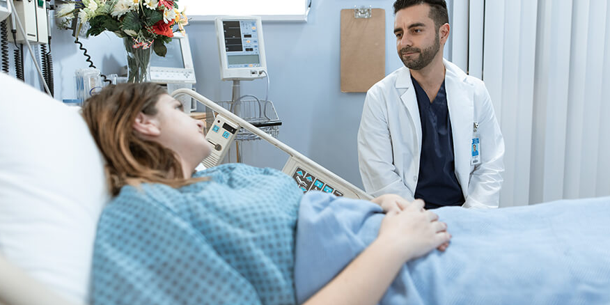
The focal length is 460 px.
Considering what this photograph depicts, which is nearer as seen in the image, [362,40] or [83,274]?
[83,274]

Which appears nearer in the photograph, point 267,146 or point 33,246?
point 33,246

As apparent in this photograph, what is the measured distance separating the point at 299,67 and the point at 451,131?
47.8 inches

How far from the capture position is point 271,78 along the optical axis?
9.82ft

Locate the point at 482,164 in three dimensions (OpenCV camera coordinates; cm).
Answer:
(84, 6, 215)

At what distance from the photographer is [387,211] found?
1.10 meters

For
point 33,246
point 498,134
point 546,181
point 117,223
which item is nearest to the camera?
point 33,246

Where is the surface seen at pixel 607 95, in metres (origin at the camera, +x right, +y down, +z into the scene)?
(1.61, -0.31, 2.41)

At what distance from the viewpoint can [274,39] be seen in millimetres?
2954

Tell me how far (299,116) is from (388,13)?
87 centimetres

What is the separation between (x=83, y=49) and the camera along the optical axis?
2.16 meters

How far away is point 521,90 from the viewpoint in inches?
104

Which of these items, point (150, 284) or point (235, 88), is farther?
point (235, 88)

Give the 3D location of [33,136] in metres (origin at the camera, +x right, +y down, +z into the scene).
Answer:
(-0.43, -0.03, 0.73)

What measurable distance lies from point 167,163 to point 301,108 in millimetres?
2080

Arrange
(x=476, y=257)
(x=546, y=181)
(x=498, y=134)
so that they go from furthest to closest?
(x=546, y=181), (x=498, y=134), (x=476, y=257)

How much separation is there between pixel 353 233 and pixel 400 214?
0.12 m

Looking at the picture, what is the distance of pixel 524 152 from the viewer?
8.75ft

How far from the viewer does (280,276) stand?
30.9 inches

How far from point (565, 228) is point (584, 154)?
5.88 feet

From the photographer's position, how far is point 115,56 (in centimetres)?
258

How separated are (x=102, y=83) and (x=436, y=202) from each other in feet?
5.36

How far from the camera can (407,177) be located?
6.96ft
